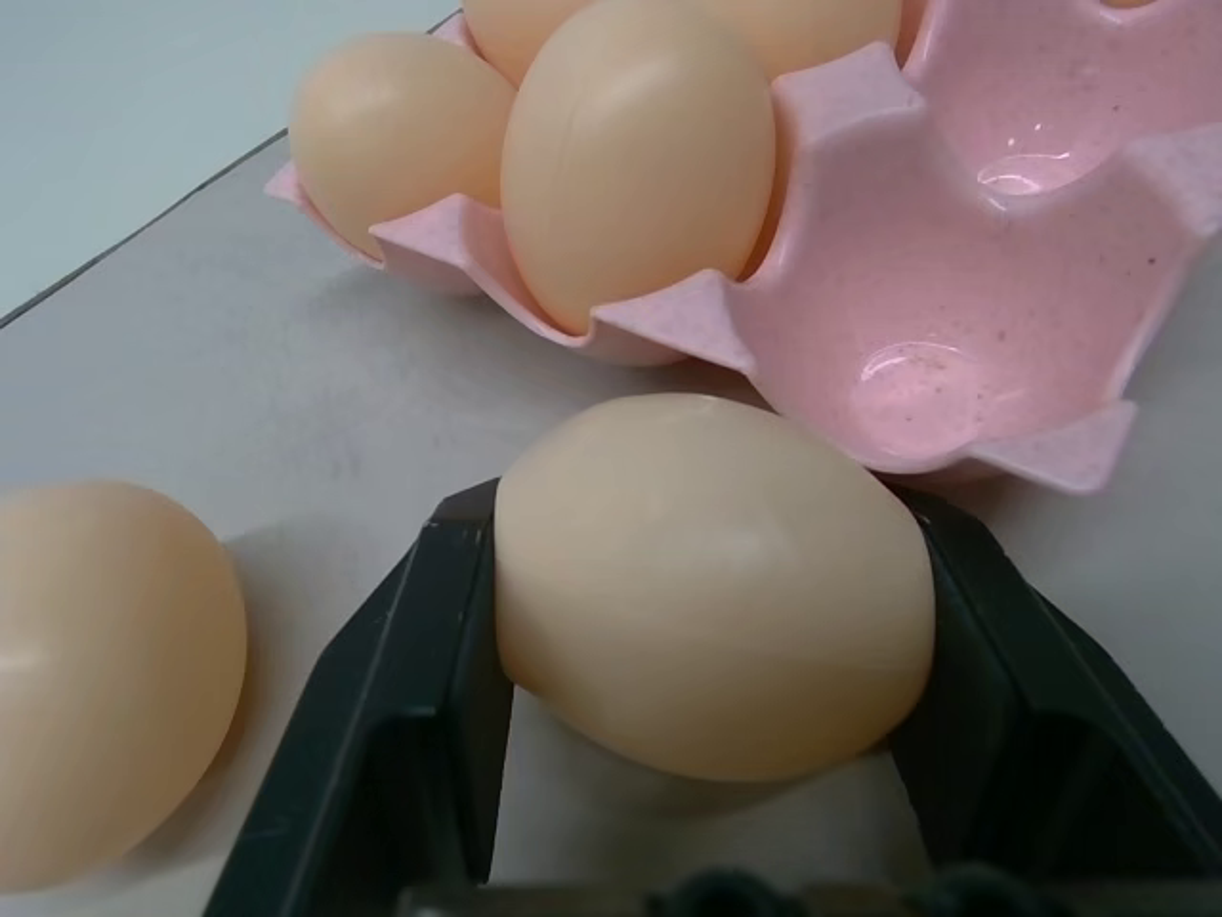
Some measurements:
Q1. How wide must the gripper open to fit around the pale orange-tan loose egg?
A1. about 1.6 in

